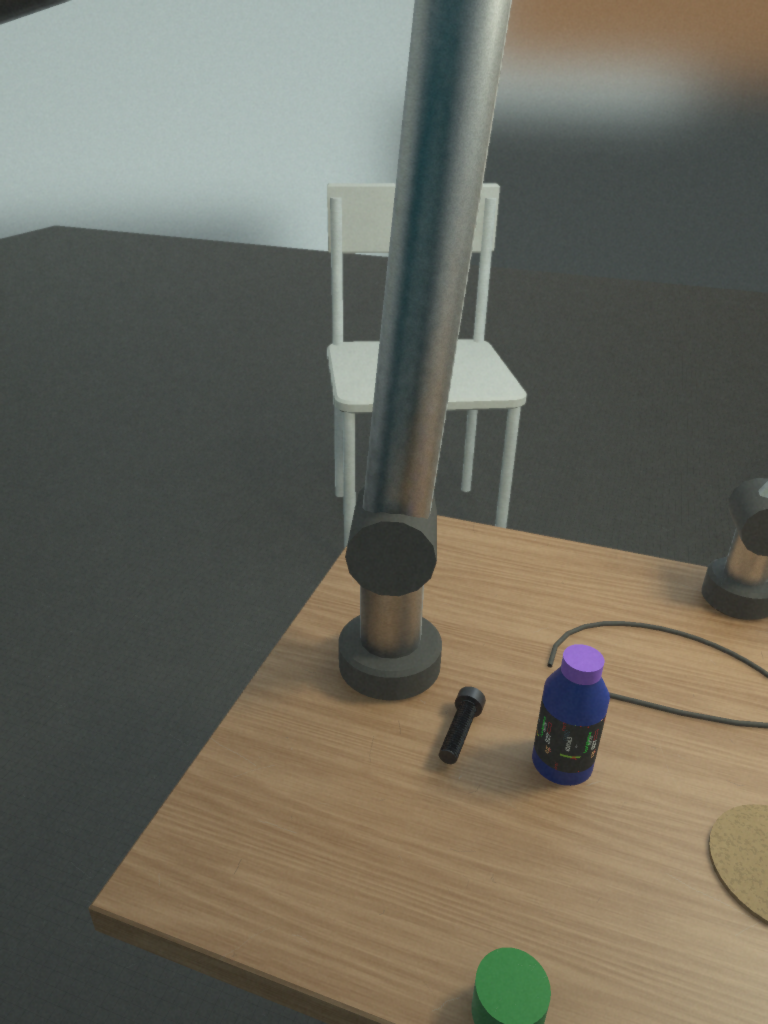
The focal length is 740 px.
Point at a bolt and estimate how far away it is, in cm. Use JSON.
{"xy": [461, 722], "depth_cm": 61.7}
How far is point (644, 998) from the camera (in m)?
0.454
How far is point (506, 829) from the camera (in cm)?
55.3
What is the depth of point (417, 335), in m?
0.508
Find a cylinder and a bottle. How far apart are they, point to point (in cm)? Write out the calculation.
Cylinder: pixel (510, 989), depth ~ 42.9 cm
Bottle: pixel (571, 717), depth ~ 55.1 cm
Difference in the image plane ~ 14.0 cm
Depth difference = 55.1 - 42.9 = 12.2 cm
Total distance = sqrt(difference in the image plane**2 + depth difference**2) = sqrt(14.0**2 + 12.2**2) = 18.6 cm
